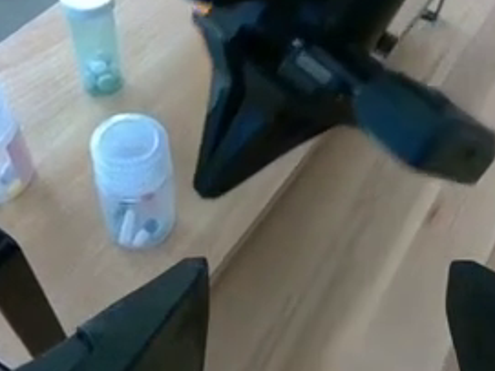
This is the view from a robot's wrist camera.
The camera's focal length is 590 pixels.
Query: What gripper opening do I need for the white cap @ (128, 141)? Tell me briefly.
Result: roughly 3.0 centimeters
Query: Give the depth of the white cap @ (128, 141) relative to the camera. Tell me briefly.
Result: Its depth is about 23.6 centimeters.
